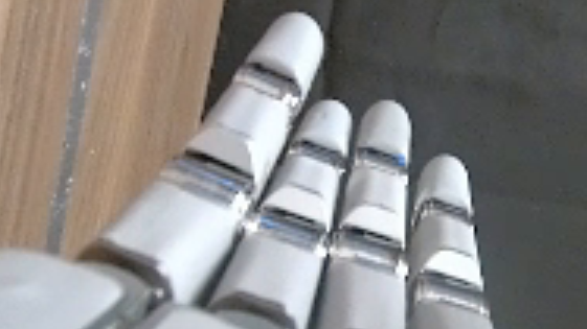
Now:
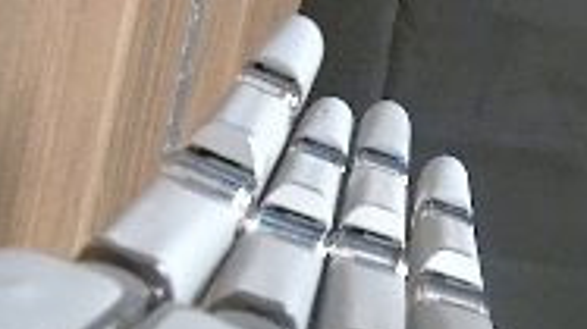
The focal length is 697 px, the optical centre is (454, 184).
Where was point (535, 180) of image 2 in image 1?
[489, 109]
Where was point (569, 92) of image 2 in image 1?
[524, 18]
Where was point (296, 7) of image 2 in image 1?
out of view
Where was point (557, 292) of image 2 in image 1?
[511, 224]
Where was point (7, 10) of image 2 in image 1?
out of view
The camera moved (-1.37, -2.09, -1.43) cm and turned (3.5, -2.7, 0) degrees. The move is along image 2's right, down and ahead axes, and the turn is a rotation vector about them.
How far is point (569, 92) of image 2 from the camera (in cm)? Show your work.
In image 1: (524, 18)
Lens distortion: small, but non-square pixels can throw off triangulation
Depth: about 64.8 cm
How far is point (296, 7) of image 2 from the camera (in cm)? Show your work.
In image 1: out of view, so can't triangulate
Depth: about 59.8 cm
